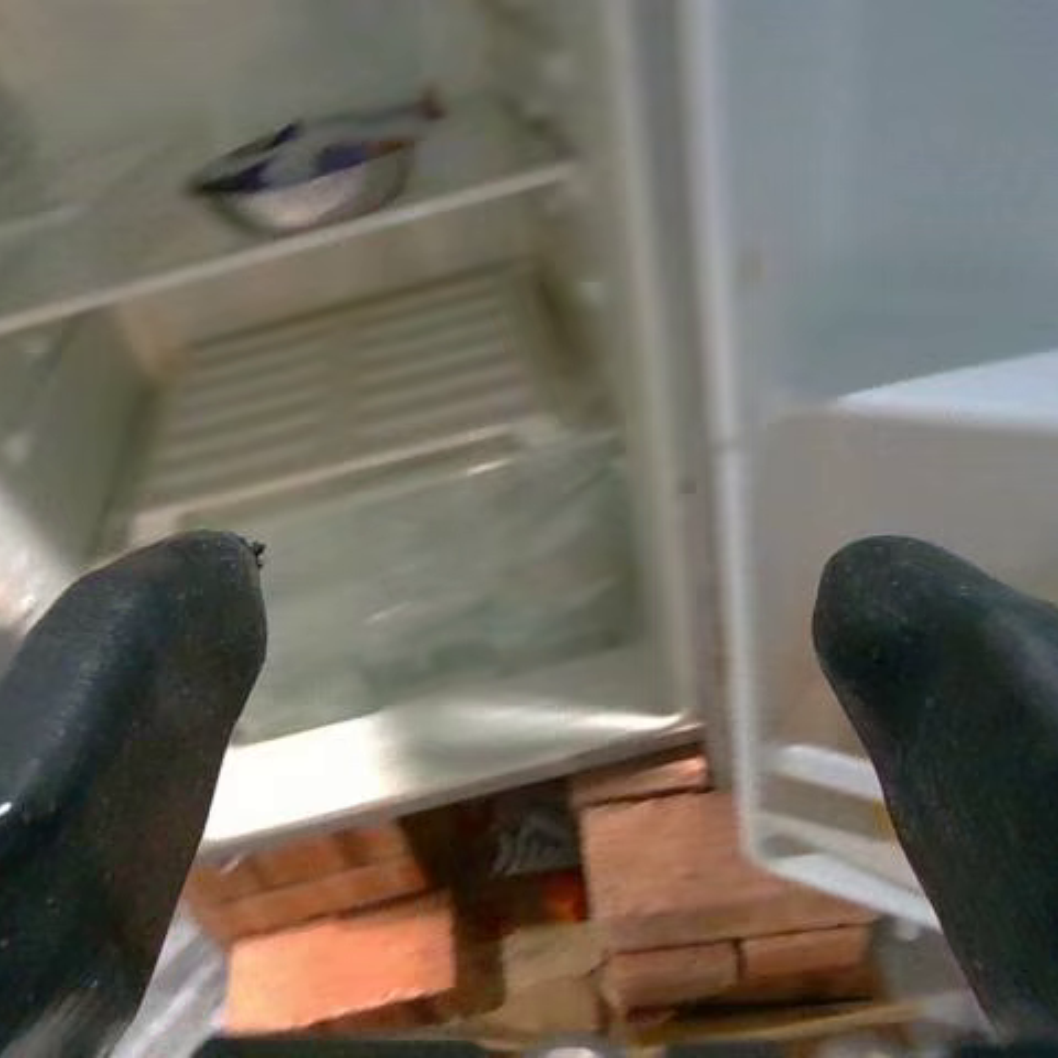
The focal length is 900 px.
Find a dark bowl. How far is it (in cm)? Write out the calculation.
Position in the image: (305, 177)
Opposite edges: (201, 198), (416, 151)
Span in pixels = sqrt((416 - 201)^2 + (198 - 151)^2) = 220 px
Physical span ≈ 12.6 cm
Distance = focal length * physical span / span in pixels = 900 * 12.6 / 220 = 51.5 cm
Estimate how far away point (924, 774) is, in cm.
8.4
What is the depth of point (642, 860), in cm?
67.9
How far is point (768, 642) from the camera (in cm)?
43.6
